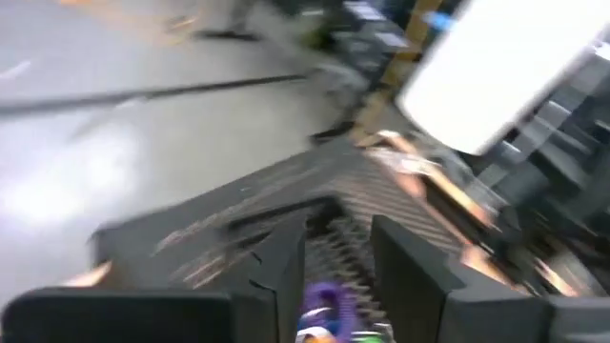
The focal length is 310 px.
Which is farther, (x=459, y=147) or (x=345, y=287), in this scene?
(x=459, y=147)

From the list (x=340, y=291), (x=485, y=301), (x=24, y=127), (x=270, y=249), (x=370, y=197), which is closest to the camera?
(x=485, y=301)

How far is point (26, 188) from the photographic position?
1108mm

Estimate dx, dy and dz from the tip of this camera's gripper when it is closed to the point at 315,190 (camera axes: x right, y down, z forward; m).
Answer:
(0.000, -0.001, 0.261)

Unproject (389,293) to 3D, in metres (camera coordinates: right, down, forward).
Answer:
(0.023, 0.034, 0.088)

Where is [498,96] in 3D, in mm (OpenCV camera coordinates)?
(311, -128, 500)

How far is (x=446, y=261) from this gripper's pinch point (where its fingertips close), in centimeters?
4.4

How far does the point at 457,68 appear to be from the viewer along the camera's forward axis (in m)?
0.51

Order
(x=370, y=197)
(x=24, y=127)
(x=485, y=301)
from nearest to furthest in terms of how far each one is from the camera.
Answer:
(x=485, y=301), (x=370, y=197), (x=24, y=127)

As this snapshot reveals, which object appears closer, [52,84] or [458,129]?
[458,129]

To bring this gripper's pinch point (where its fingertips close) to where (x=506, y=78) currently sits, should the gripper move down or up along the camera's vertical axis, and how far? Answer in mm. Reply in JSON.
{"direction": "up", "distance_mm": 171}

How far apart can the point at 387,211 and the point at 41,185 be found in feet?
4.33

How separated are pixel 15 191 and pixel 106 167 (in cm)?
29.4

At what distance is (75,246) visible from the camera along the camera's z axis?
3.421ft

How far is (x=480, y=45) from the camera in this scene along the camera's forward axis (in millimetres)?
483

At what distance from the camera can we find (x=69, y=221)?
3.567 ft

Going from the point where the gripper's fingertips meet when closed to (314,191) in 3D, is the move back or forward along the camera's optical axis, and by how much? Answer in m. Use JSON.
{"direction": "forward", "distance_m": 0.258}

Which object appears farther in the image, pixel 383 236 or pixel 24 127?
pixel 24 127

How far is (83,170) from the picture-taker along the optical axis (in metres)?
1.25

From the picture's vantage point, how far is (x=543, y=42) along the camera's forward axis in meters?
0.44

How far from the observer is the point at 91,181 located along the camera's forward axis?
122.7 centimetres

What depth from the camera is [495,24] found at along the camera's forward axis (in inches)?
18.32

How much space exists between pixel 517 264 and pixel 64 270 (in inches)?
48.98

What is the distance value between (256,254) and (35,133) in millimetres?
1646

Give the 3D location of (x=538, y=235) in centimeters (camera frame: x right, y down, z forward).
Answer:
(41.0, 10.8, 54.1)

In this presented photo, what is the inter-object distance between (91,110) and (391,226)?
1770 millimetres

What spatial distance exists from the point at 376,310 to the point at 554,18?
465 mm
